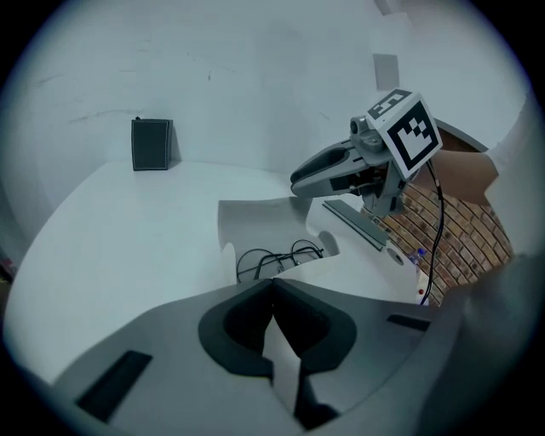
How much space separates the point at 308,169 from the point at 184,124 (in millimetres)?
388

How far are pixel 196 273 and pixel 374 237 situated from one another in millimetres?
420

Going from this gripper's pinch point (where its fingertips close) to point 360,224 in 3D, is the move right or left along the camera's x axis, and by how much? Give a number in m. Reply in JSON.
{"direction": "right", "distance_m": 0.258}

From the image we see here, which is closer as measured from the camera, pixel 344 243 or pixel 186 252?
pixel 186 252

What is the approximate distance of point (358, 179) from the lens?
0.143 metres

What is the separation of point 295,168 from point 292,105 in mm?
274

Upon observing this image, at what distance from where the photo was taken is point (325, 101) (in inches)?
17.00

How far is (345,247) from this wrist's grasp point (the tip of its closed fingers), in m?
0.205

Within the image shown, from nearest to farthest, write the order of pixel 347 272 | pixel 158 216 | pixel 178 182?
pixel 158 216, pixel 347 272, pixel 178 182

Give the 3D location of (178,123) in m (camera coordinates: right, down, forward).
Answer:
(-0.280, -0.270, 0.278)

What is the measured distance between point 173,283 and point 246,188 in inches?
10.53

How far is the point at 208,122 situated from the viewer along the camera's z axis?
1.046 feet

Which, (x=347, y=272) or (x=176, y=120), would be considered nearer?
(x=347, y=272)

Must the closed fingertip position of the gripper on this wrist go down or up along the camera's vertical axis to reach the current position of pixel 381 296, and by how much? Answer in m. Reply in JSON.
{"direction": "down", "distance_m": 0.092}

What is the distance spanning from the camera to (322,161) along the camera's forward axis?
19.2cm

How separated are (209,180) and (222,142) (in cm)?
17.3

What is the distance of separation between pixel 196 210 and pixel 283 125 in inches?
17.46

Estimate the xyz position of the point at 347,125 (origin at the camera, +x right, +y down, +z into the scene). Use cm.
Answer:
(40.7, -49.8, 56.6)

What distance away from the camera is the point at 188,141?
0.327 metres

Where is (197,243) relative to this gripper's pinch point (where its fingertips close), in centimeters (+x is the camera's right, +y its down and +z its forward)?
(-11.2, -1.6, 4.7)

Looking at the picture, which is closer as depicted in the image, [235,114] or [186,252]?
[186,252]

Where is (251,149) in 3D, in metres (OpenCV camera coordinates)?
(-0.083, -0.247, 0.445)

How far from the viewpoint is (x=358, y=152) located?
0.429 feet

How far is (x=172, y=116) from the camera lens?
0.837ft

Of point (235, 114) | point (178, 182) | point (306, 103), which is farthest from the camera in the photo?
point (306, 103)

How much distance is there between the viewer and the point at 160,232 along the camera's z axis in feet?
0.474

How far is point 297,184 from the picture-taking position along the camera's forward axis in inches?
6.59
